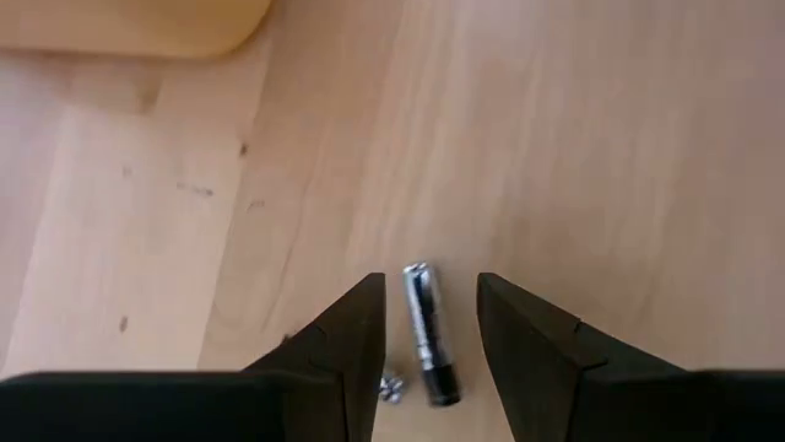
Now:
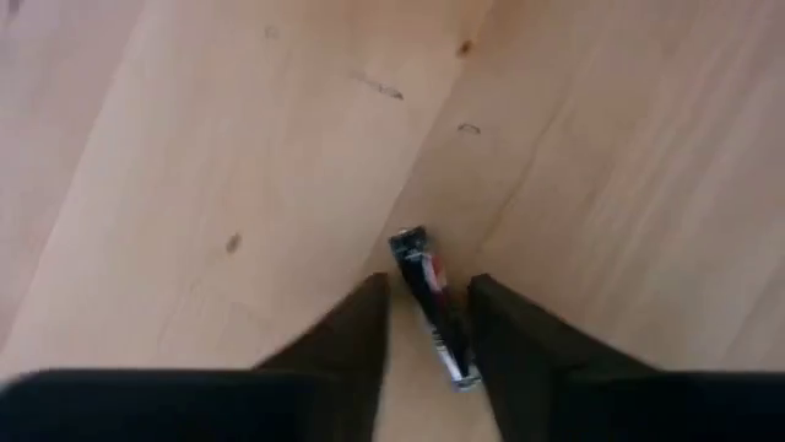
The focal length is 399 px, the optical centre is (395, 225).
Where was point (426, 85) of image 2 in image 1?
[225, 181]
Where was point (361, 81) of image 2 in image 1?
[185, 189]
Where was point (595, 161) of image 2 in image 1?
[342, 204]
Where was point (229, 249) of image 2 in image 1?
[121, 328]
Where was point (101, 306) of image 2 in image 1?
hidden
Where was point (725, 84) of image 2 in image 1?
[414, 127]
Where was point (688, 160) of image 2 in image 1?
[404, 186]
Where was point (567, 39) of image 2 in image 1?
[306, 126]
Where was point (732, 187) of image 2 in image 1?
[439, 198]
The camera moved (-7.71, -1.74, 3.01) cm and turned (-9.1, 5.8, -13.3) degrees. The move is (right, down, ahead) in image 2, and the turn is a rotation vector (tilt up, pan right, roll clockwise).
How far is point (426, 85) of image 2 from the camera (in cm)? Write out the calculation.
Match in image 1: (225, 181)
Lens distortion: small
Without the rotation = (225, 181) rotated by (9.1, -5.8, 13.3) degrees = (191, 65)
Parallax in x = 191 - 426 = -235 px
Pixels from centre = 191 - 395 = -204 px
Depth = (focal length * move right - pixels from centre * move ahead) / parallax = (399 * (-7.71) - (-204) * 3.01) / (-235) = (-3076.29 - (-614.04)) / (-235) = -2462.25 / (-235) = 10.5 cm
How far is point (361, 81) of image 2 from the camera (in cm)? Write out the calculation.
Match in image 1: (185, 189)
Lens distortion: small
Without the rotation = (185, 189) rotated by (9.1, -5.8, 13.3) degrees = (144, 62)
Parallax in x = 144 - 361 = -217 px
Pixels from centre = 144 - 395 = -251 px
Depth = (focal length * move right - pixels from centre * move ahead) / parallax = (399 * (-7.71) - (-251) * 3.01) / (-217) = (-3076.29 - (-755.51)) / (-217) = -2320.78 / (-217) = 10.7 cm
